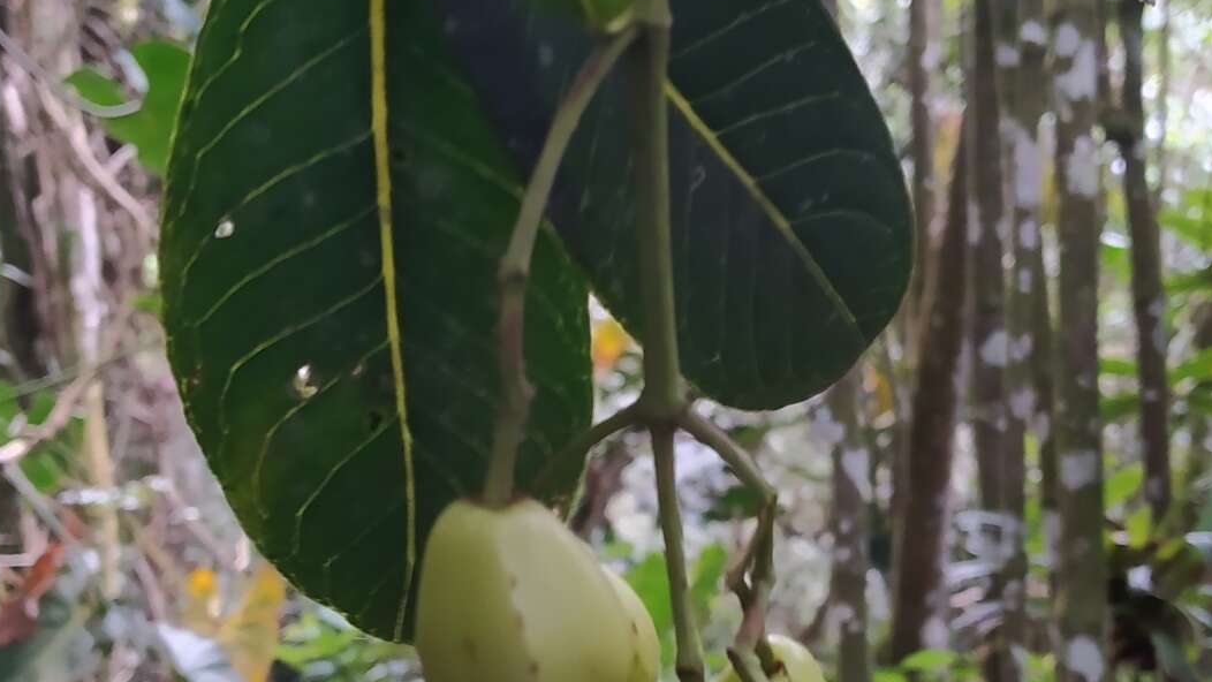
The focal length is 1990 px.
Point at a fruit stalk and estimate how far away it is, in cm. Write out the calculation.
Position in the image: (522, 263)
Edges: (484, 499), (607, 37)
Apparent span = sqrt((607 - 484)^2 + (499 - 37)^2) = 478 px
Physical span ≈ 7.2 cm
Depth = focal length * physical span / apparent span = 1990 * 7.2 / 478 = 30.0 cm
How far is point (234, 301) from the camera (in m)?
0.438
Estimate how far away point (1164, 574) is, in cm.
96.0
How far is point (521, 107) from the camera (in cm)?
43.0
